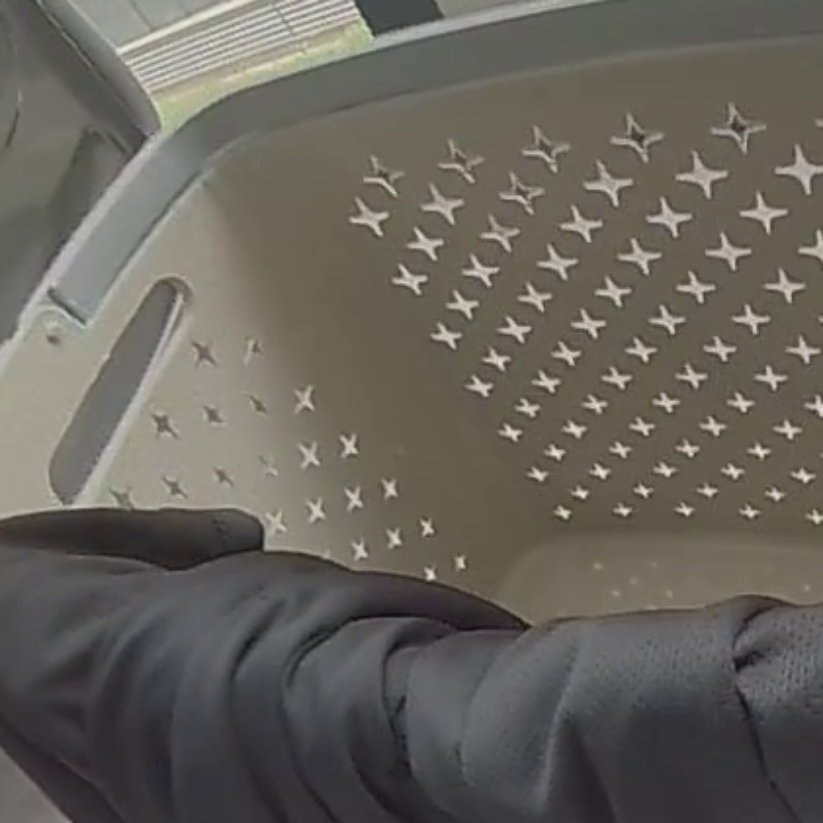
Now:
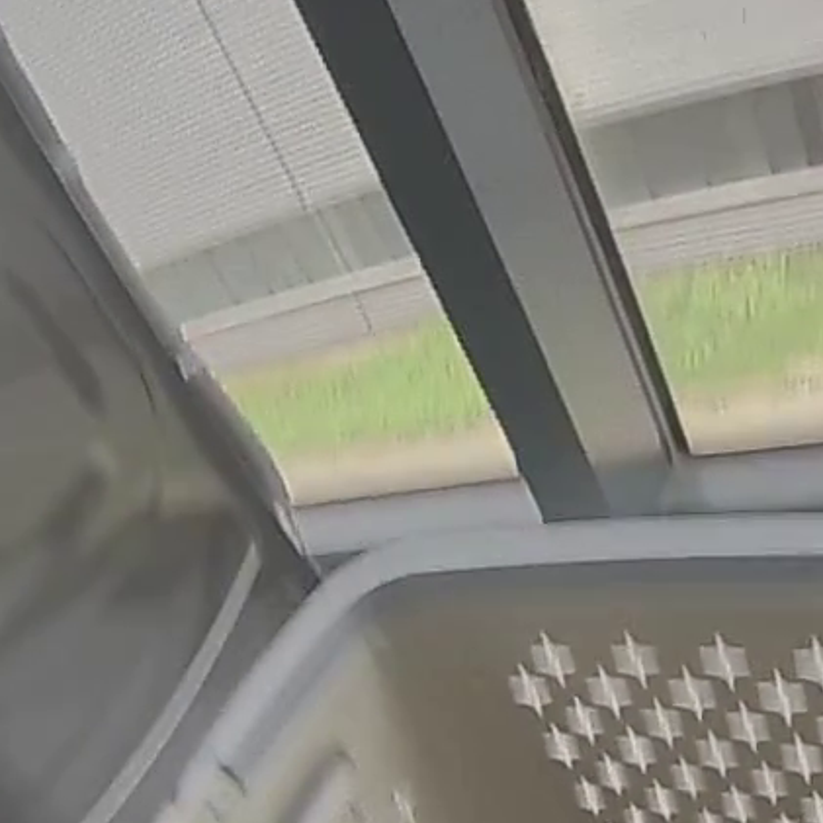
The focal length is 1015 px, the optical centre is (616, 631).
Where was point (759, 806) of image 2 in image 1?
[607, 314]
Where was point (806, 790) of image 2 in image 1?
[648, 288]
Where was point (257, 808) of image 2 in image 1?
[91, 335]
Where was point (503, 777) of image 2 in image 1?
[357, 317]
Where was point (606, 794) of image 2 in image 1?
[460, 323]
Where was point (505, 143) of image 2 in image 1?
out of view
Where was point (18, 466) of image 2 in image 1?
out of view
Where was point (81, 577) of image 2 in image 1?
out of view
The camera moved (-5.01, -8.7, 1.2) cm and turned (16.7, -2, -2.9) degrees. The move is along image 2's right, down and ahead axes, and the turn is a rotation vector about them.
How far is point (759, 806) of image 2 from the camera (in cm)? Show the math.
In image 1: (607, 314)
Lens distortion: small
With the camera's turn undone = (607, 314) rotated by (-16.7, 2, 2.9) degrees = (650, 620)
Shift in y = 620 − 806 = -186 px
Pixels from centre = 620 − 631 = -11 px
Depth = (focal length × move down − pixels from centre × move ahead) / shift = (1015 × (-8.7) − (-11) × 1.2) / (-186) = (-8830.5 − (-13.2)) / (-186) = -8817.3 / (-186) = 47.4 cm
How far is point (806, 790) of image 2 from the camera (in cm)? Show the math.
In image 1: (648, 288)
Lens distortion: too large to triangulate
Depth by eye ≈ 44.5 cm
